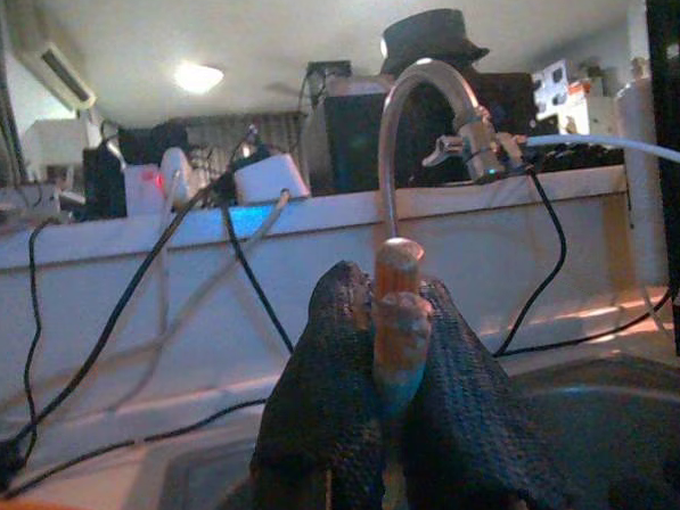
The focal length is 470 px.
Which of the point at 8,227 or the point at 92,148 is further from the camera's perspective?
the point at 92,148

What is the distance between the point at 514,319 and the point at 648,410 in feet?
0.614

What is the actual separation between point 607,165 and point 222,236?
54.7 centimetres

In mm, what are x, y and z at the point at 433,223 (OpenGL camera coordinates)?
(116, 39, -576)

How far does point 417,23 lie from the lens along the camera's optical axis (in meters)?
0.739

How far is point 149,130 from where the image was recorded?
20.70 inches

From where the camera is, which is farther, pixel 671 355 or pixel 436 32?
pixel 436 32

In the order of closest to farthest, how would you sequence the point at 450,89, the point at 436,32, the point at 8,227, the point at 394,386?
1. the point at 394,386
2. the point at 450,89
3. the point at 8,227
4. the point at 436,32

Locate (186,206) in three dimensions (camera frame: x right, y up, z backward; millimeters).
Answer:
(-158, 49, -471)

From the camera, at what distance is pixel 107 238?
455 millimetres

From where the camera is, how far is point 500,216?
23.76 inches

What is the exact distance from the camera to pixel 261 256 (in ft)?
1.677

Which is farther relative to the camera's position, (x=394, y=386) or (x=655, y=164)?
(x=655, y=164)

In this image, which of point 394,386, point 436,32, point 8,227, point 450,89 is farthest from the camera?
point 436,32

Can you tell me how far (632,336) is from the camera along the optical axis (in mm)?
600

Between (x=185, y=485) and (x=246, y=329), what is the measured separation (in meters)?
0.170

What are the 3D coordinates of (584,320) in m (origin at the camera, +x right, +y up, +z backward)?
(0.340, -0.092, -0.636)

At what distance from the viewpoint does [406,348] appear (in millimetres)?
62

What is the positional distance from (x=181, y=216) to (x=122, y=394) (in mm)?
199

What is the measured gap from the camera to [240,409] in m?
0.504

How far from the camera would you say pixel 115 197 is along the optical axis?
1.696 ft

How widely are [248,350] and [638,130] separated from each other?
514 mm

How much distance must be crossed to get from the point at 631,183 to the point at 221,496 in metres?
0.574
